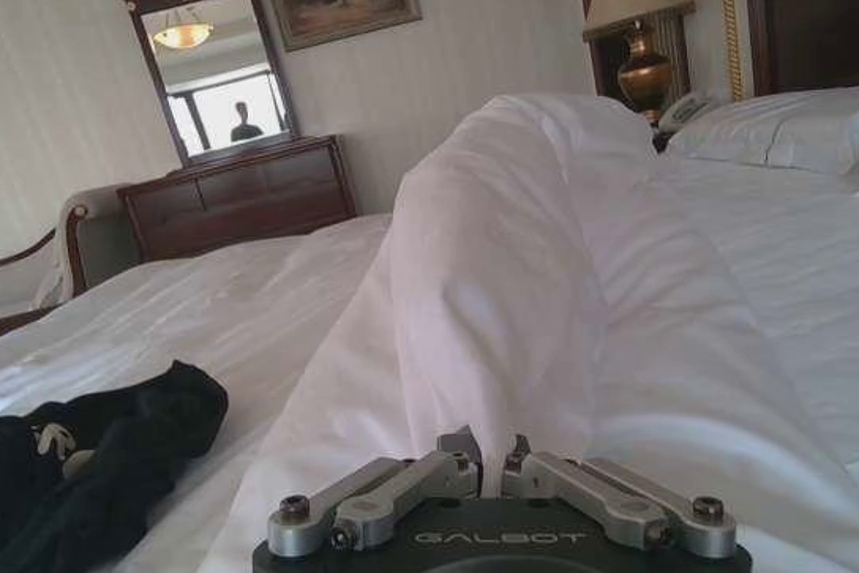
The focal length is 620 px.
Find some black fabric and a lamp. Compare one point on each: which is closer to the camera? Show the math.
Black fabric: pixel (30, 526), depth ≈ 45.4 cm
Lamp: pixel (180, 37), depth ≈ 332.3 cm
Depths: 45.4 < 332.3
Answer: black fabric
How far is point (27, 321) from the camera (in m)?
1.802
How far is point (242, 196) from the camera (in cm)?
316.8
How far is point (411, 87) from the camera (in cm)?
355.1
